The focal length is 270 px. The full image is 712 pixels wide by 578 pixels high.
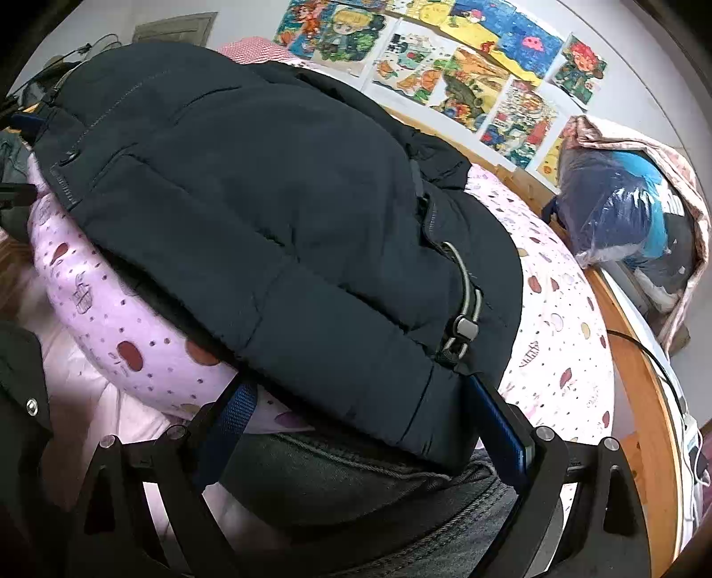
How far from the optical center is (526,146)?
36.51 inches

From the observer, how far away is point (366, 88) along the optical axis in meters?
0.953

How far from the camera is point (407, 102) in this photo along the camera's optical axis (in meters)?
0.959

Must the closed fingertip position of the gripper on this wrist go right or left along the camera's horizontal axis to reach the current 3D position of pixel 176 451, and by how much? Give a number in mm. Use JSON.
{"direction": "left", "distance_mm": 53}

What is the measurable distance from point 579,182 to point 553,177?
795mm

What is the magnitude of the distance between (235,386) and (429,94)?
1277 mm

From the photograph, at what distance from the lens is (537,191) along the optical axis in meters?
0.753

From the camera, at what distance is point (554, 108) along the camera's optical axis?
29.66 inches

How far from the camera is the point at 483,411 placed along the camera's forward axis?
0.090 metres

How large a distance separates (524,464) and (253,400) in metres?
0.102

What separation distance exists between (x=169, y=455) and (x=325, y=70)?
139.2cm

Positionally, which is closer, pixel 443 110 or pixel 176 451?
pixel 176 451

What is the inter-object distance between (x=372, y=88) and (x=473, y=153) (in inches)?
20.89

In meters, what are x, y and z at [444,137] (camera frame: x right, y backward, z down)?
(0.364, -0.977, -0.685)

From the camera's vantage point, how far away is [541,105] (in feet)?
2.531

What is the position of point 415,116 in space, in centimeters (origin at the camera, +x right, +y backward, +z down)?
(25.3, -99.3, -80.5)

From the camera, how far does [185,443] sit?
62 mm

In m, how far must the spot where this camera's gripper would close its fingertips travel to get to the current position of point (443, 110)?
1.237

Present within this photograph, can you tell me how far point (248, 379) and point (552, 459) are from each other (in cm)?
10.9

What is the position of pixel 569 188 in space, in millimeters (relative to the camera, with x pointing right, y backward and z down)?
(470, -438, -247)

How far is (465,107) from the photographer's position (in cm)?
90.6
